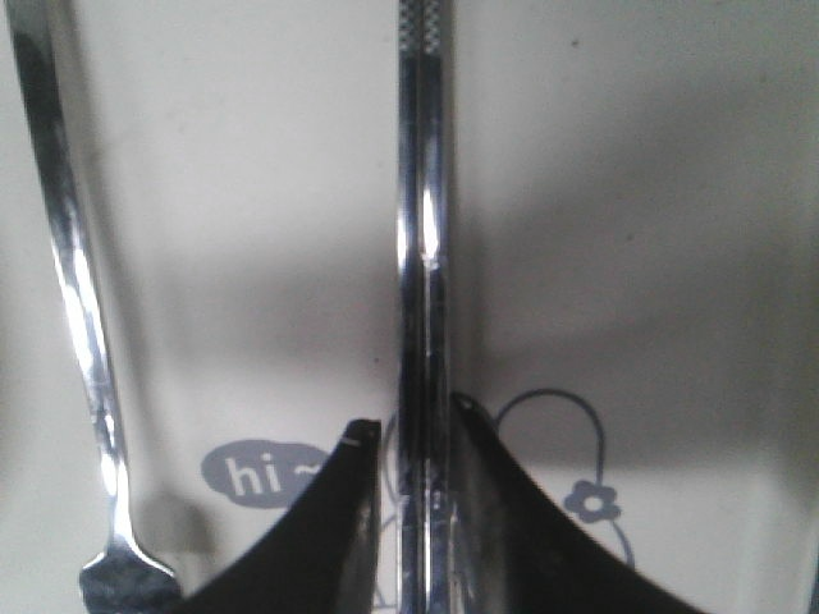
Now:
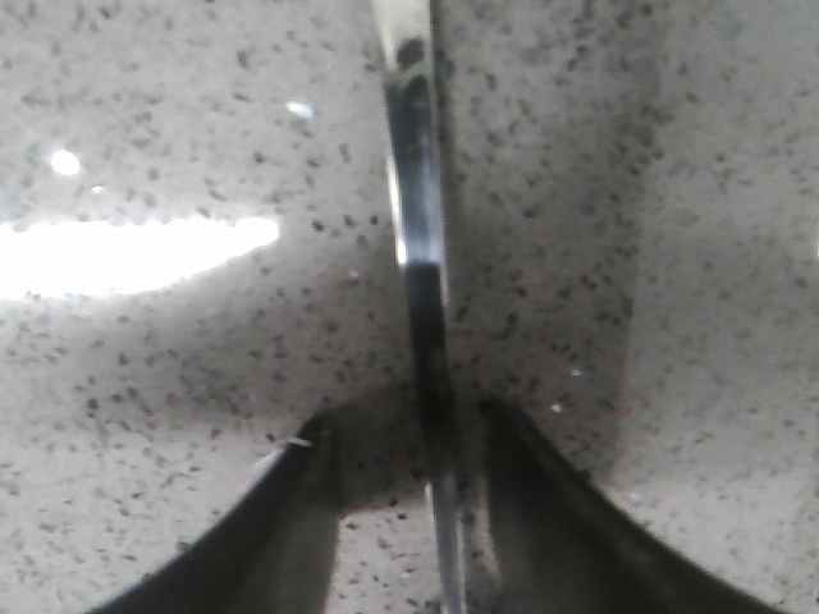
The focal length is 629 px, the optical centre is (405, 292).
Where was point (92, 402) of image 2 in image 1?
out of view
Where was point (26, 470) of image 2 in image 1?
out of view
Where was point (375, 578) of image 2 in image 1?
out of view
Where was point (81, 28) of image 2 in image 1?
out of view
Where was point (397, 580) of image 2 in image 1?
out of view
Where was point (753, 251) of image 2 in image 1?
out of view
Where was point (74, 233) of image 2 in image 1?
out of view
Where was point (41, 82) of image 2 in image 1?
out of view
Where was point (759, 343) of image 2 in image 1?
out of view
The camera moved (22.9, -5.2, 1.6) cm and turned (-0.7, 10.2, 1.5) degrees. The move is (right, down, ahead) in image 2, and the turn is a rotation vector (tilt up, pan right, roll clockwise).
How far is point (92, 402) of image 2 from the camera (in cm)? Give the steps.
In image 1: out of view, so can't triangulate
Estimated depth ≈ 11.8 cm
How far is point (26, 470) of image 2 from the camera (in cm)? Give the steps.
In image 1: out of view, so can't triangulate
Estimated depth ≈ 12.1 cm
